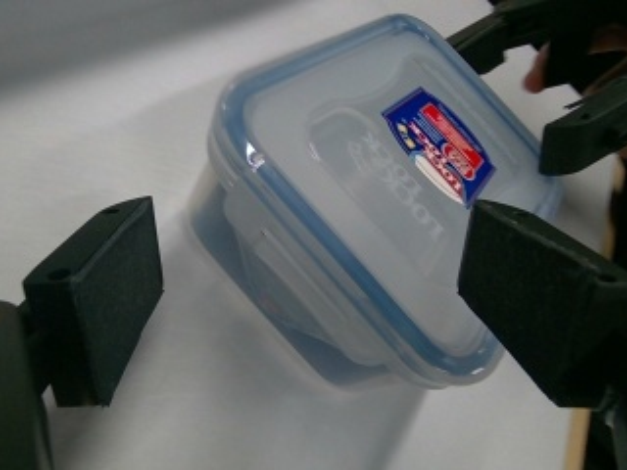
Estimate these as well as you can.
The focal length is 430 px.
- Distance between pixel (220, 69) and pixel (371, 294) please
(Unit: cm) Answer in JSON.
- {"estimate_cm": 13}
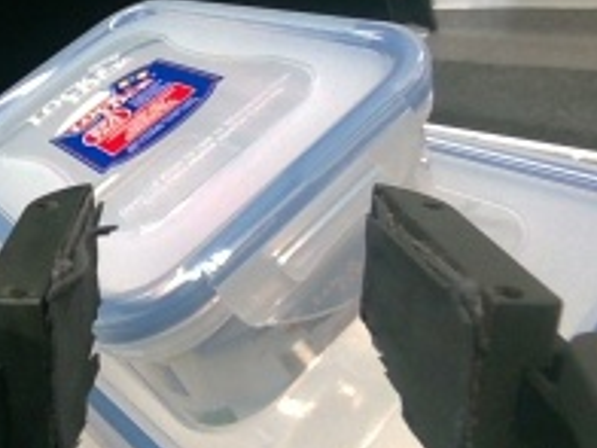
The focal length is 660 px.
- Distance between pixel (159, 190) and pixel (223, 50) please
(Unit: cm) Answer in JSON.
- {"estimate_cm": 6}
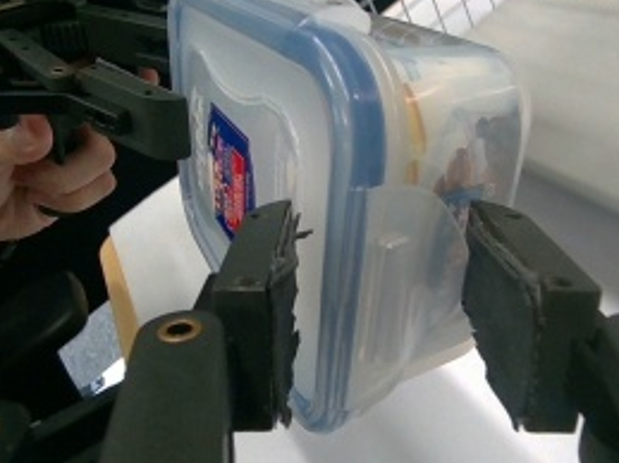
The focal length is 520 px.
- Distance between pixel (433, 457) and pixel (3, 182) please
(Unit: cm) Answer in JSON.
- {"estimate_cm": 23}
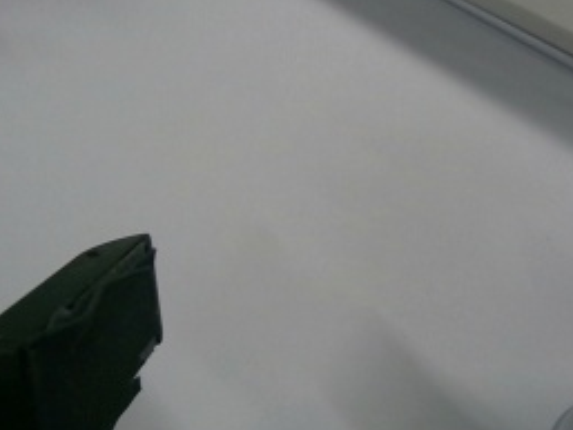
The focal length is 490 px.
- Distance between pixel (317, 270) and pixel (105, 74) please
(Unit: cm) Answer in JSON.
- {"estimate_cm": 14}
